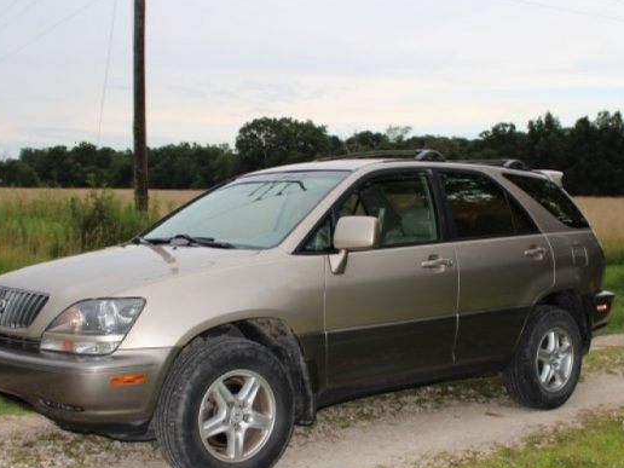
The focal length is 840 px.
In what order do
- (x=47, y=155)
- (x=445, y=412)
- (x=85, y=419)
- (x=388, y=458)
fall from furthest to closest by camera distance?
(x=47, y=155), (x=445, y=412), (x=388, y=458), (x=85, y=419)

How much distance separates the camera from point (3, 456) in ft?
17.7

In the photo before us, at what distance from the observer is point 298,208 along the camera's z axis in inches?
215

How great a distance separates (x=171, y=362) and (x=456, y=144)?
66449mm

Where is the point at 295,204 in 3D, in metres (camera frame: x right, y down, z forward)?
(-0.11, -0.19, 5.53)

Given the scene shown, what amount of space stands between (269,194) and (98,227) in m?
11.0

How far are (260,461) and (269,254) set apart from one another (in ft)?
3.99

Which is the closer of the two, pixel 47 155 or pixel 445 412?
pixel 445 412

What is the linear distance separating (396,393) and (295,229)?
2521 millimetres

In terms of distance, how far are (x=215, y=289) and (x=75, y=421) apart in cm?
104

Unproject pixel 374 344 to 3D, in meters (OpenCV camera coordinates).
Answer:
(0.40, 0.71, 5.39)

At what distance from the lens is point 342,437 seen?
19.4ft

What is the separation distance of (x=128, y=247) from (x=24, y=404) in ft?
4.29

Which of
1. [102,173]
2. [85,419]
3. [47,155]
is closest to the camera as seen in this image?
[85,419]

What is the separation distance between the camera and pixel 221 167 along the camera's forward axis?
47404 millimetres

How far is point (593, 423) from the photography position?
244 inches

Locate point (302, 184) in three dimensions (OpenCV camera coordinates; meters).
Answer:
(-0.06, -0.34, 5.77)

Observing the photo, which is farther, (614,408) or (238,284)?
(614,408)

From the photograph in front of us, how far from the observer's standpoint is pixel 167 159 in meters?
50.2

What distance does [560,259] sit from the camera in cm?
670

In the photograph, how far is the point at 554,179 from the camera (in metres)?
7.41

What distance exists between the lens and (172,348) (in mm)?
4552

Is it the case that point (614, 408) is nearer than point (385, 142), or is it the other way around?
point (614, 408)
